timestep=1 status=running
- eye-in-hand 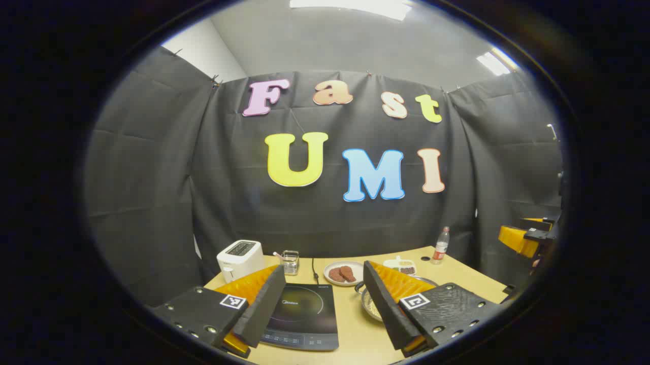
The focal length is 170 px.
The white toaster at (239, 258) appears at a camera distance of 500mm.
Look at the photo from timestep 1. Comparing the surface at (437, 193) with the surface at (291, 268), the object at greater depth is the surface at (437, 193).
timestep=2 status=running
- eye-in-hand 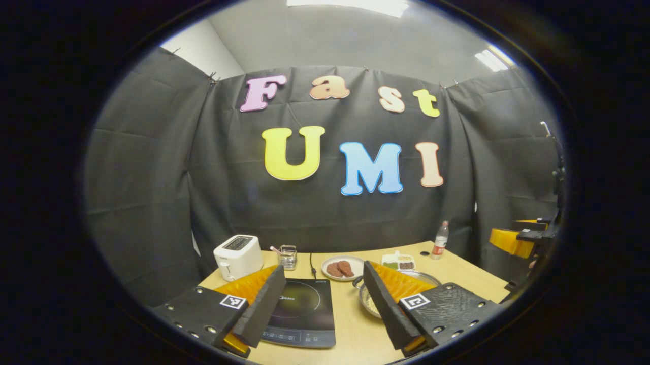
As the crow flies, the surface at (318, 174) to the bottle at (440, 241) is 798mm.
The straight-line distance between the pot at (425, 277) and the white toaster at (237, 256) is 733mm.
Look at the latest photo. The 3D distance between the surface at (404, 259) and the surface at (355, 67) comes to 1508mm.
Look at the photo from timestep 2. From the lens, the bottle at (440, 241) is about 637mm away.
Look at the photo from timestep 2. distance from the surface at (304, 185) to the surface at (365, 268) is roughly 780mm
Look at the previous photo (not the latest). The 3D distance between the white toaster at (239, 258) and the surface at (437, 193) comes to 1246mm.
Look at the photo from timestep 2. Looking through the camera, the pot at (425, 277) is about 452mm away.
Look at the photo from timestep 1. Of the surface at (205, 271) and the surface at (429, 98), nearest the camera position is the surface at (205, 271).
